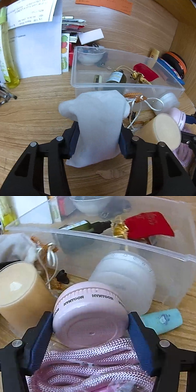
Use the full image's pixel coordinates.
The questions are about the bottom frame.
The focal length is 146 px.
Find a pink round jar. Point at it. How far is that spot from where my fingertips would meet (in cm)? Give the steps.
Where the fingertips would meet: at (90, 318), depth ≈ 12.9 cm
Pink round jar: at (89, 322), depth ≈ 9.9 cm
Ahead = object depth - fingertip depth = 9.9 - 12.9 = -3.0 cm
Right of the fingertips ≈ -0.1 cm
Down from the fingertips ≈ -0.6 cm
Straight-line distance = sqrt(ahead^2 + right^2 + down^2) = sqrt((-3.0)^2 + (-0.1)^2 + (-0.6)^2) = 3.1 cm
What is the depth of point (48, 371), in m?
0.102
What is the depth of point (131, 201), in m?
0.225
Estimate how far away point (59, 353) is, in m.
0.109
